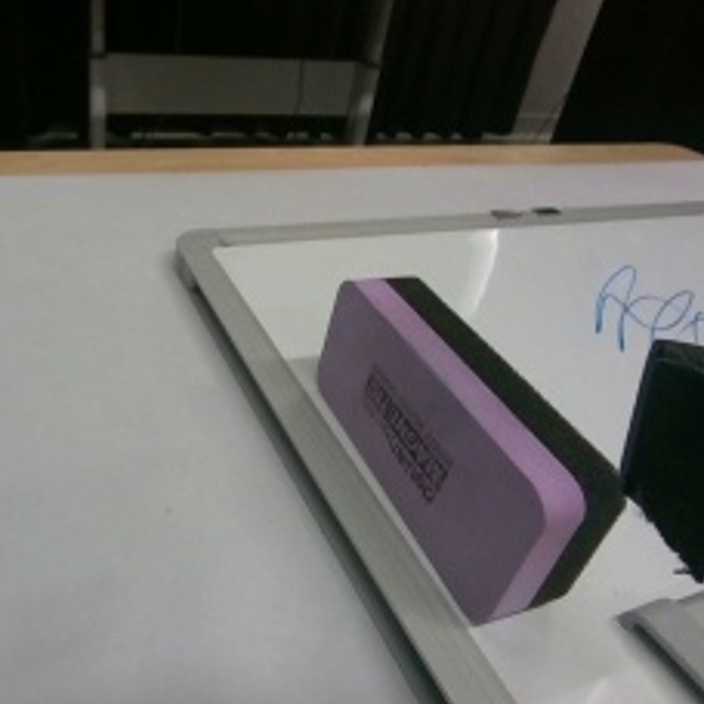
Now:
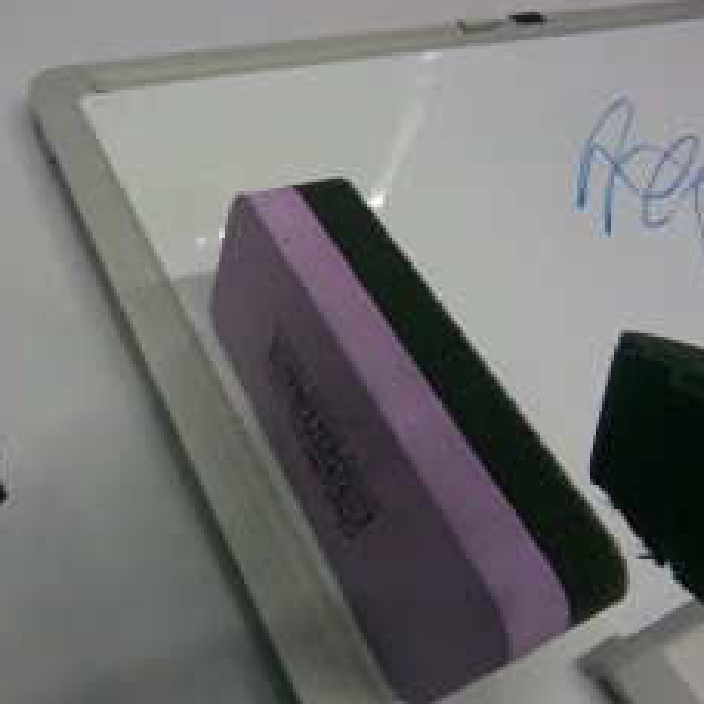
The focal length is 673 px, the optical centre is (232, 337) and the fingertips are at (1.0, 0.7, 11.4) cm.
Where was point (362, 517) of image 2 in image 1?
[439, 477]
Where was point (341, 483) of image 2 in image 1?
[422, 459]
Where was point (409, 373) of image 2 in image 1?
[466, 372]
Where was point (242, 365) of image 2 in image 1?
[343, 408]
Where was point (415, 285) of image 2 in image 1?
[468, 331]
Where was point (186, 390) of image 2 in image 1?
[302, 425]
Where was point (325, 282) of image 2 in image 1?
[408, 326]
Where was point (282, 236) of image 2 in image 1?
[377, 301]
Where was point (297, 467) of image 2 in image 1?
[388, 467]
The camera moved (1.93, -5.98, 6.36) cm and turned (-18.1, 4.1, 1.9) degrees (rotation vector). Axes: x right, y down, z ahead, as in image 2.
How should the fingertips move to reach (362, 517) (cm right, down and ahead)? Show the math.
Match in image 1: (439, 477)
Lens distortion: small
With the camera's turn undone = (439, 477) rotated by (18.1, -4.1, -1.9) degrees = (386, 256)
Parallax in y = 256 − 517 = -261 px
Pixels from centre = 256 − 337 = -81 px
Depth = (focal length × move down − pixels from centre × move ahead) / parallax = (673 × (-5.98) − (-81) × 6.36) / (-261) = (-4024.54 − (-515.16)) / (-261) = -3509.38 / (-261) = 13.4 cm
Right of the camera = (x − centre x) × depth / focal length = (362 − 232) × 13.4 / 673 = 2.6 cm
Down from the camera = (y − centre y) × depth / focal length = (517 − 337) × 13.4 / 673 = 3.6 cm
Offset = (right, down, depth) − fingertips = (2.6, 3.6, 13.4) − (1.0, 0.7, 11.4) = (1.6, 2.9, 2.0) cm
Between the fingers? no
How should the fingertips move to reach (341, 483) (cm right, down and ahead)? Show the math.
Match in image 1: (422, 459)
Lens distortion: small
With the camera's turn undone = (422, 459) rotated by (18.1, -4.1, -1.9) degrees = (370, 239)
Parallax in y = 239 − 483 = -244 px
Pixels from centre = 239 − 337 = -98 px
Depth = (focal length × move down − pixels from centre × move ahead) / parallax = (673 × (-5.98) − (-98) × 6.36) / (-244) = (-4024.54 − (-623.28)) / (-244) = -3401.26 / (-244) = 13.9 cm
Right of the camera = (x − centre x) × depth / focal length = (341 − 232) × 13.9 / 673 = 2.3 cm
Down from the camera = (y − centre y) × depth / focal length = (483 − 337) × 13.9 / 673 = 3.0 cm
Offset = (right, down, depth) − fingertips = (2.3, 3.0, 13.9) − (1.0, 0.7, 11.4) = (1.3, 2.3, 2.5) cm
Between the fingers? no
